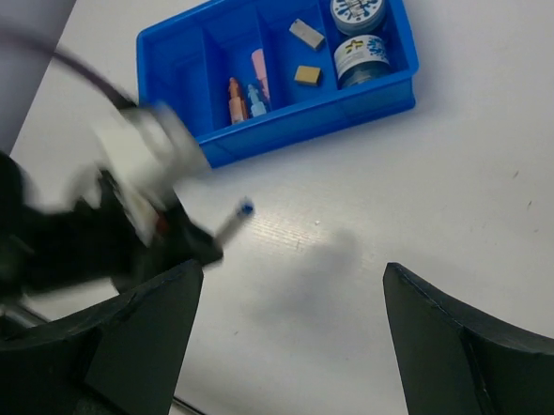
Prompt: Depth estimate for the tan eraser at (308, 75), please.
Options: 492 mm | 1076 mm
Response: 492 mm

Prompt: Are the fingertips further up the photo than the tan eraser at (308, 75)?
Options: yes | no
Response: no

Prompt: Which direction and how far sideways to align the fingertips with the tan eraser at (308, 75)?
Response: 8 mm right

